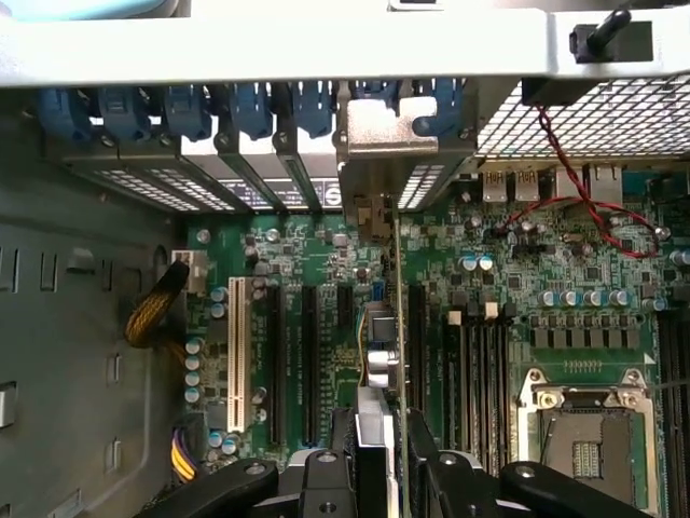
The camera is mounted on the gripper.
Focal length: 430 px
Relative to the camera, the processor socket located at (589, 433) sits at a depth of 23.8 centimetres.
The camera depth at the green motherboard located at (519, 281) is 24.7 centimetres.
The 3D distance between pixel (232, 27) and the green motherboard located at (519, 281) comes to 20.5 centimetres.
